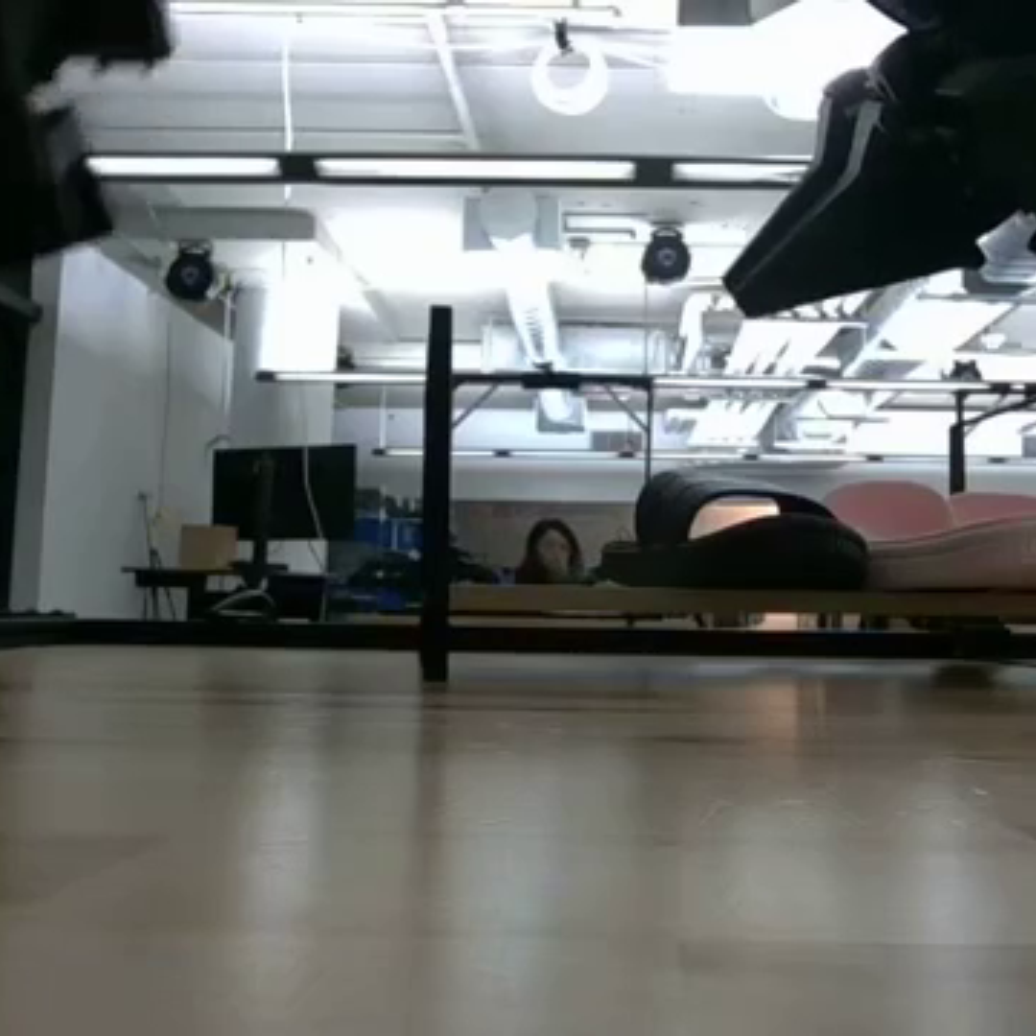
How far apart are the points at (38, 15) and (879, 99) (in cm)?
31.7
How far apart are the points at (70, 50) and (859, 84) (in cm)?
31.8
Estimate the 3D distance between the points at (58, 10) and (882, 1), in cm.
30.4
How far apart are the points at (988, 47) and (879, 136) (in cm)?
5.0
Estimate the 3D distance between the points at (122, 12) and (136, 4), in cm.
0.7
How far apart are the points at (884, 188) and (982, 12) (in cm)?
5.4
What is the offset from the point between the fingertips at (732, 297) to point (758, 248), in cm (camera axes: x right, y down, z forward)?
1.0, -2.0, 0.6
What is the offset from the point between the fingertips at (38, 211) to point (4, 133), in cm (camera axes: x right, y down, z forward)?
-0.4, -2.1, -1.2
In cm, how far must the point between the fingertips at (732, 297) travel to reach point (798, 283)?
3.2
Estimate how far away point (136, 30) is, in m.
0.372
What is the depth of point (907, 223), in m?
0.303
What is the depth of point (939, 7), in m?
0.282
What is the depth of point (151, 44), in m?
0.379
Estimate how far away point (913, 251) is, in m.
0.301
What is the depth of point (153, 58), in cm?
39.6
